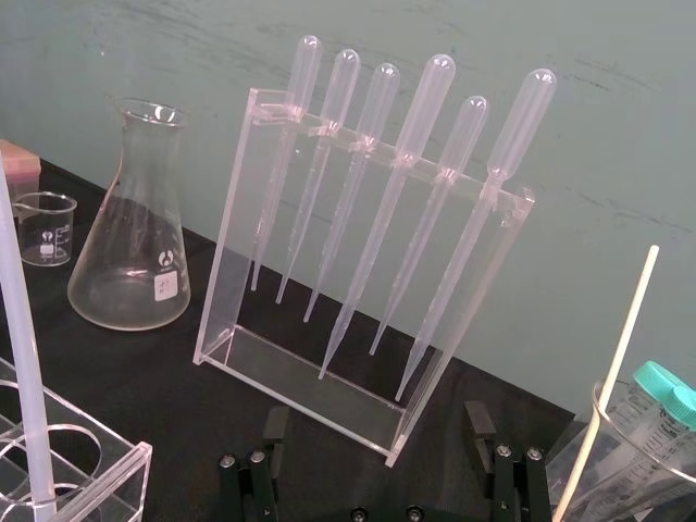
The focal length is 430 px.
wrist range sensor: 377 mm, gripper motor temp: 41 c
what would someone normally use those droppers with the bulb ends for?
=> they're used to suck up and transfer small amounts of liquid.
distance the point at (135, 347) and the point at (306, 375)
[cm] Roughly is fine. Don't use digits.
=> Twelve centimetres
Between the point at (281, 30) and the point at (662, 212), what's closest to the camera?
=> The point at (662, 212)
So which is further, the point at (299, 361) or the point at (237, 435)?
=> The point at (299, 361)
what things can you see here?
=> a clear rack of plastic pipettes, a conical flask, small beakers, tubes with teal caps, a wooden stick and part of another clear rack on a black surface.
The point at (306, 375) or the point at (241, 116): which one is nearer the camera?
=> The point at (306, 375)
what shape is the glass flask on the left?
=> it's cone-shaped, with a wide flat bottom and a narrower neck.
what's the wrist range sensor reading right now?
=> 377 mm
